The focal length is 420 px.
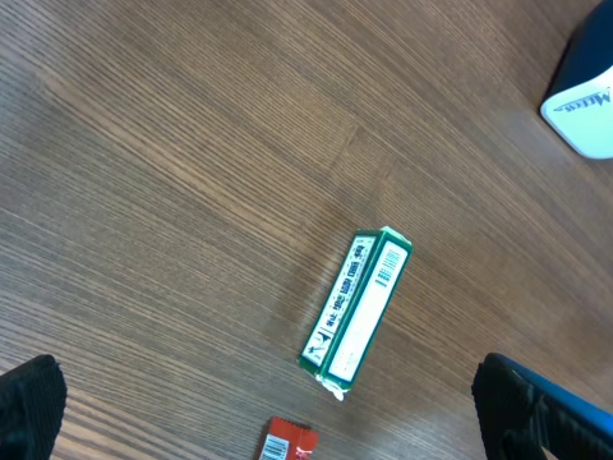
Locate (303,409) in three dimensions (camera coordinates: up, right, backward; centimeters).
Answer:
(-11.5, -0.3, -26.6)

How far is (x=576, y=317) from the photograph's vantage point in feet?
1.28

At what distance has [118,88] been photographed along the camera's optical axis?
0.21 metres

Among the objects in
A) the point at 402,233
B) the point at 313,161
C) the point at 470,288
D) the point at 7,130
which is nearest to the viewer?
the point at 7,130

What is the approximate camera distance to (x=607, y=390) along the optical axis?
0.41 m

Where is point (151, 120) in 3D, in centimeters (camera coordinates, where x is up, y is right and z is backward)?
(6.0, -8.5, -22.0)

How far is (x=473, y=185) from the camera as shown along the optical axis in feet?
1.08

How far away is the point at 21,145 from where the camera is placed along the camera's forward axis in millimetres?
192

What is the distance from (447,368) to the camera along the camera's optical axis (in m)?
0.32

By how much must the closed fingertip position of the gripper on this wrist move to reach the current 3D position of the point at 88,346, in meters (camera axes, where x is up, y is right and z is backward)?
(-0.027, -0.105, -0.113)

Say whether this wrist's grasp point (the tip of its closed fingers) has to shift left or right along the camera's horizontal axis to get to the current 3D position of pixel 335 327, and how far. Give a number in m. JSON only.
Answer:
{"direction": "right", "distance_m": 0.025}

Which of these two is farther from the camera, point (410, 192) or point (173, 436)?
point (410, 192)

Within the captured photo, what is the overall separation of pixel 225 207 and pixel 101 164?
0.07m

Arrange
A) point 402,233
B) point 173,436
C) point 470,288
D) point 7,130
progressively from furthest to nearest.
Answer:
point 470,288
point 402,233
point 173,436
point 7,130

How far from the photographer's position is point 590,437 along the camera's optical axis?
66 millimetres

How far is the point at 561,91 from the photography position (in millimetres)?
337

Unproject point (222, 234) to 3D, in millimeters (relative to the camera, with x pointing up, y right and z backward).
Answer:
(-3, -49, -239)

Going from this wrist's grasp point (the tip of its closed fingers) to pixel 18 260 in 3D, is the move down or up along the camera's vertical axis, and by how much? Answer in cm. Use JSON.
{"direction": "up", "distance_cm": 1.9}

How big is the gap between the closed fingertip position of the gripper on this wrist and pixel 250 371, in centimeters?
16.4

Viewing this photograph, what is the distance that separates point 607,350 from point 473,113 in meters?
0.27

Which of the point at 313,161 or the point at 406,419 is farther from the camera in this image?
the point at 406,419

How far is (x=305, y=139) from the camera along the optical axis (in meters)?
0.26

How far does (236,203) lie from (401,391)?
0.18 meters

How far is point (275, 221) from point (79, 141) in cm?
11.7

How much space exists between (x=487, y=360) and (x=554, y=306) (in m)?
0.33

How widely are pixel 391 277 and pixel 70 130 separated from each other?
7.65 inches

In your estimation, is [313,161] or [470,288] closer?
[313,161]
